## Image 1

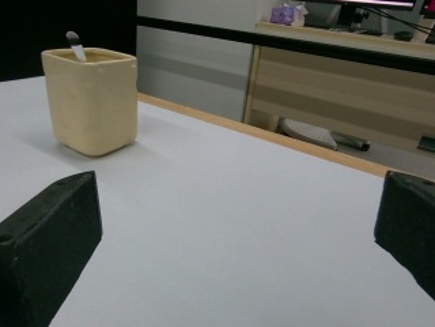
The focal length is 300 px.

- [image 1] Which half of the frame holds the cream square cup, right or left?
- left
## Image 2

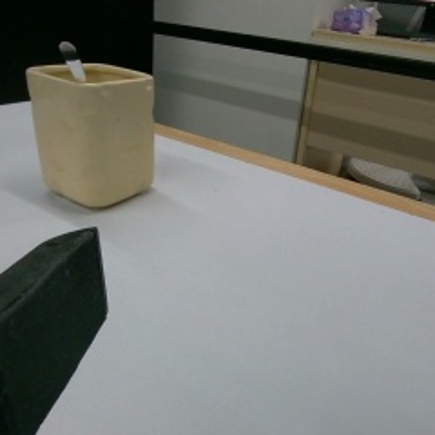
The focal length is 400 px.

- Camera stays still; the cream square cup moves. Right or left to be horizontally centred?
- right
